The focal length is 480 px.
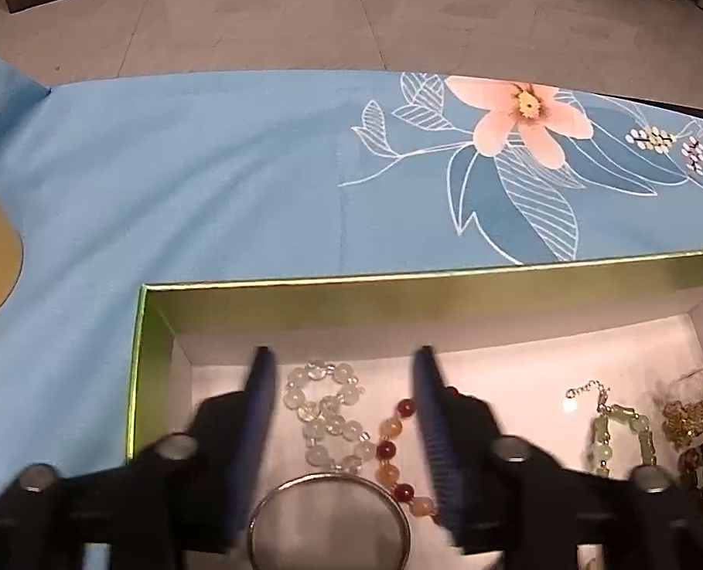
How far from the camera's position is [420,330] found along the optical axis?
6.98 inches

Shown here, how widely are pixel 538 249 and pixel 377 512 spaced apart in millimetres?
157

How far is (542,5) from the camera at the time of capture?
51.52 inches

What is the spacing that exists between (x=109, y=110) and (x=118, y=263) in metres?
0.11

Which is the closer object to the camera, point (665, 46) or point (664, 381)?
point (664, 381)

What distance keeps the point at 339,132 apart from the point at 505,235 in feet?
0.36

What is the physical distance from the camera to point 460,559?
0.544 ft

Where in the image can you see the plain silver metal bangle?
(329, 544)

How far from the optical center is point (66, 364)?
7.22 inches

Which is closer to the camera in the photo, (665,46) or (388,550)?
(388,550)

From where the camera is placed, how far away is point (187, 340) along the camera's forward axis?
0.535 feet

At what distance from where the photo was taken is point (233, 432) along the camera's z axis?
0.09 m

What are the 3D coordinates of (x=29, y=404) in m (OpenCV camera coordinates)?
(-0.142, 0.057, 0.172)

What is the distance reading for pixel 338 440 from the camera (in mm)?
185

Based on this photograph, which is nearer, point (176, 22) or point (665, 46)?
point (176, 22)

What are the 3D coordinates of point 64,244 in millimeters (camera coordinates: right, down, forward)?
(-147, -18, 211)

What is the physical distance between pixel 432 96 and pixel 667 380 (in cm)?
22.5

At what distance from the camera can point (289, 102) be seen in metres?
0.27
